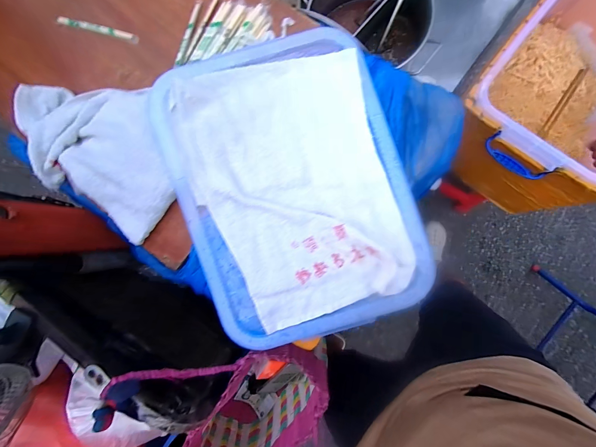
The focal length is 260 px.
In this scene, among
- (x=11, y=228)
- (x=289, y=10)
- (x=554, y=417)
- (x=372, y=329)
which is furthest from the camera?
(x=372, y=329)

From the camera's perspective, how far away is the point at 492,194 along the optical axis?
83.8 centimetres

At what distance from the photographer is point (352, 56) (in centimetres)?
42.2

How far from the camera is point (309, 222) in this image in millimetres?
432

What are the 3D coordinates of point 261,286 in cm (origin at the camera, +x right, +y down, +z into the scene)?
(-6.0, 10.5, 43.6)

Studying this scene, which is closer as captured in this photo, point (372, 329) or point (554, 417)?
point (554, 417)

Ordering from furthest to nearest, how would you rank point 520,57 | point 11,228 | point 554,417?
point 520,57, point 11,228, point 554,417

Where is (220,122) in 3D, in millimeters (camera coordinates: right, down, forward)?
(-126, -163, 424)

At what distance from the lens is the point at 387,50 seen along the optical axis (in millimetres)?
748

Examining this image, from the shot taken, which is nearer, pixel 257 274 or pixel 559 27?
pixel 257 274

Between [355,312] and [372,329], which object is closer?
[355,312]

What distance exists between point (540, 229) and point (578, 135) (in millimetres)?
751

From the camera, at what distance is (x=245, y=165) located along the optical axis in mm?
427

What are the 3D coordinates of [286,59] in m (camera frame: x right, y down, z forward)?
(-0.019, -0.278, 0.443)

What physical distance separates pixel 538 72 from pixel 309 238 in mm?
837

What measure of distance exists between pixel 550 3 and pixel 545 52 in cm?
17.4

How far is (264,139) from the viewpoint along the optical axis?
0.425m

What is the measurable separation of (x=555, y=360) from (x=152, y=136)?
186.9 centimetres

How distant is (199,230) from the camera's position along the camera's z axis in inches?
16.90

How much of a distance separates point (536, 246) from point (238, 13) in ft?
5.283

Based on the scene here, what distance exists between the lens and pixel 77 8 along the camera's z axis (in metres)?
0.543

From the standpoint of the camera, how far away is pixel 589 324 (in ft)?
4.092

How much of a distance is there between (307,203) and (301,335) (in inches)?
8.74
